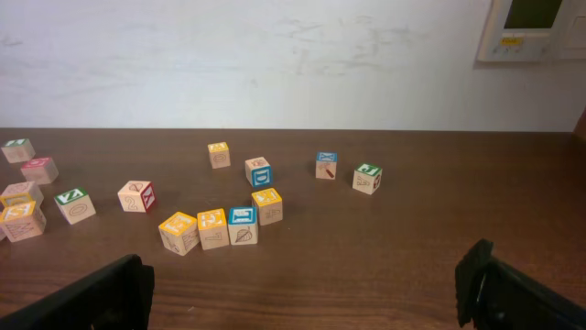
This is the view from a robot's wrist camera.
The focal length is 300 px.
<question>What distance separates the spot at pixel 209,55 from the camera? Round it. Say it as you would aloud.</question>
<answer>fifty-six centimetres</answer>
<question>What is the true 3D distance from the spot at pixel 209,55 to the spot at pixel 275,19? Round it. Say it as you would aloud.</question>
<answer>fourteen centimetres</answer>
<question>Which is further into the scene, the spot at pixel 275,19 or the spot at pixel 228,258?</question>
<answer>the spot at pixel 275,19</answer>
<question>Let me know the depth of the spot at pixel 284,259. Round it. Say it as you would aloud.</question>
<answer>thirty-two centimetres</answer>
